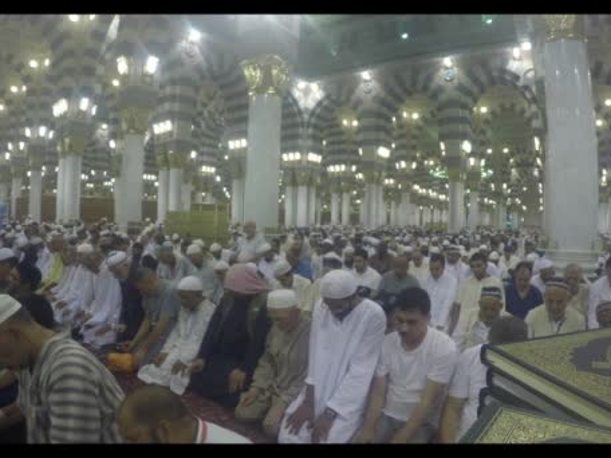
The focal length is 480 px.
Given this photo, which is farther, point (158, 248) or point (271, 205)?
point (271, 205)

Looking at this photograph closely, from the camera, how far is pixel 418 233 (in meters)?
14.3

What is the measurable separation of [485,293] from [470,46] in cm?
1407

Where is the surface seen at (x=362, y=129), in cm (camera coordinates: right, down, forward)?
(197, -347, 1683)

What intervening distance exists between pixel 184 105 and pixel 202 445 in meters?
12.6

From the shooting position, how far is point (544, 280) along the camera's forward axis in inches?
171

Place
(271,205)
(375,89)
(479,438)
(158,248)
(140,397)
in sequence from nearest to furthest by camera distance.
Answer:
1. (479,438)
2. (140,397)
3. (158,248)
4. (271,205)
5. (375,89)

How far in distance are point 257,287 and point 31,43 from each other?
613 inches

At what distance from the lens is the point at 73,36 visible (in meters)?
11.5

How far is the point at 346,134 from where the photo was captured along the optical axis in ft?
65.6

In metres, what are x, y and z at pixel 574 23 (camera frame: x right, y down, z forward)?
(3.37, -2.58, 6.11)

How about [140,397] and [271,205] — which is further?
[271,205]

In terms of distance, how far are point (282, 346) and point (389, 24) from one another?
614 inches

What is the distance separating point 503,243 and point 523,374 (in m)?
9.64

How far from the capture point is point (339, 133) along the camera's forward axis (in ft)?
64.6

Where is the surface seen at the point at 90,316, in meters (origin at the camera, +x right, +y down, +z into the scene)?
(-2.05, 0.84, 4.58)

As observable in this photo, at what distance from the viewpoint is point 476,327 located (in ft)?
9.42

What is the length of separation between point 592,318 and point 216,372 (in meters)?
2.78

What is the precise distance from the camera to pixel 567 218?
606cm

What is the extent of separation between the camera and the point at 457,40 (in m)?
15.1

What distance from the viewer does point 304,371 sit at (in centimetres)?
279

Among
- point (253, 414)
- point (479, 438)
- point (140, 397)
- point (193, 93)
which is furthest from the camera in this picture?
point (193, 93)
